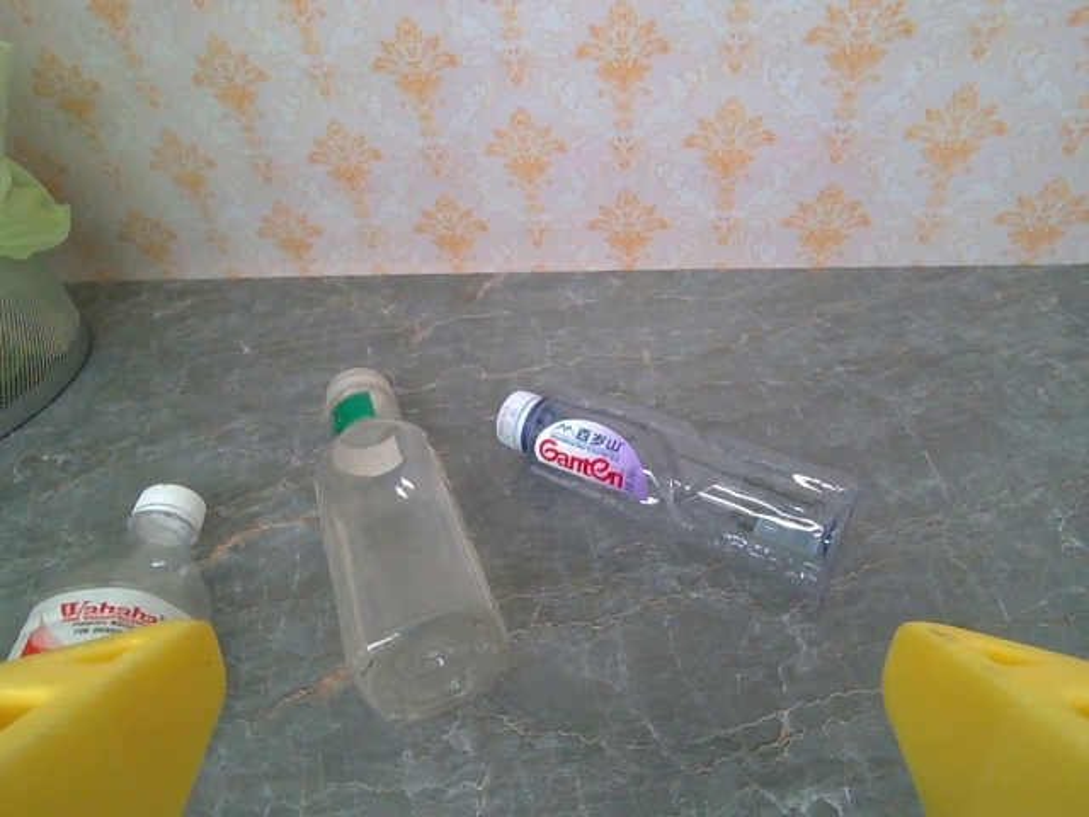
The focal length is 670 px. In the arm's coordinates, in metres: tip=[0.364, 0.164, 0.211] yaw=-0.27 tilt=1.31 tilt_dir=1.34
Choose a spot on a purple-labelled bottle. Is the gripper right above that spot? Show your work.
Purple-labelled bottle: pixel (766, 509)
Spot straight below the gripper: below the picture
Gap right in the picture ≈ 0.075 m
Gap up in the picture ≈ 0.141 m
Picture right, in the arm's axes = (cos(yaw), sin(yaw)) = (cos(-0.27), sin(-0.27)) = (0.964, -0.267)
Picture up, in the arm's axes = (-sin(yaw), cos(yaw)) = (0.267, 0.964)
Move = gap right × picture right + gap up × picture up = 0.075 × (0.964, -0.267) + 0.141 × (0.267, 0.964) = (0.110, 0.116) m
Target = tip + move = (0.364, 0.164) + (0.110, 0.116) = (0.474, 0.280) m
Length of the move = √(0.110² + 0.116²) = 0.160 m
Lined up (within 0.02 m)? 0.160 ≥ 0.02, so no
